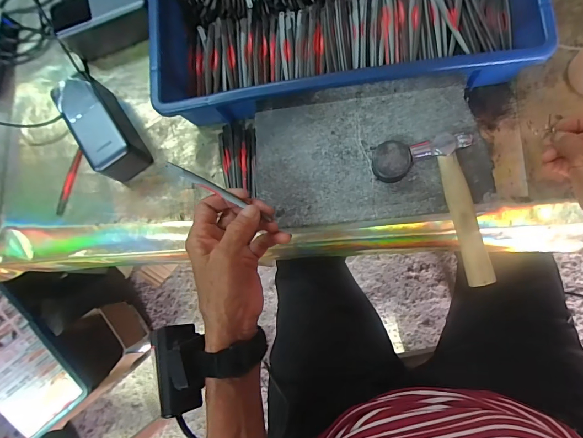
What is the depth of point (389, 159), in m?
0.335
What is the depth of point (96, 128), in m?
0.406
